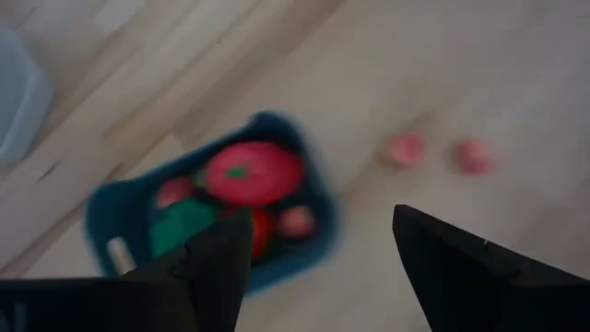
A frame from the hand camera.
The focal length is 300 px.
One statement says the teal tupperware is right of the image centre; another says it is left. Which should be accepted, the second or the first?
the second

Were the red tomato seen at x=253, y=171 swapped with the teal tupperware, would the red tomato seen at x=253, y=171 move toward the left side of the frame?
yes

